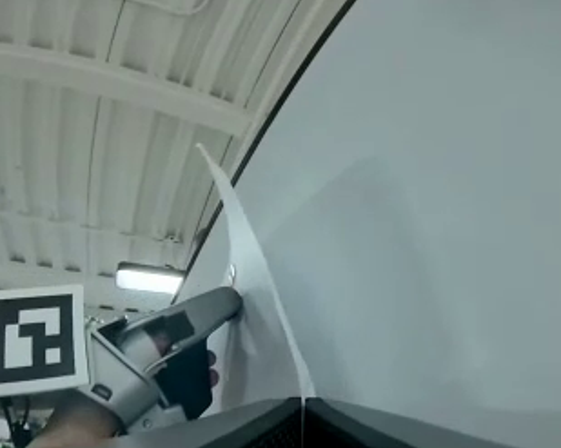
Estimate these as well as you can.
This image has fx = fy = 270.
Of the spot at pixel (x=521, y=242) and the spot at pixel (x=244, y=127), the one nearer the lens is the spot at pixel (x=521, y=242).
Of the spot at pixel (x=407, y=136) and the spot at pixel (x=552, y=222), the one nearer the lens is the spot at pixel (x=552, y=222).
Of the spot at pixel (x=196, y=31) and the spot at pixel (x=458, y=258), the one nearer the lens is the spot at pixel (x=458, y=258).
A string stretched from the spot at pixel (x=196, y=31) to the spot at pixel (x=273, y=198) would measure one hundred thirty-six centimetres.
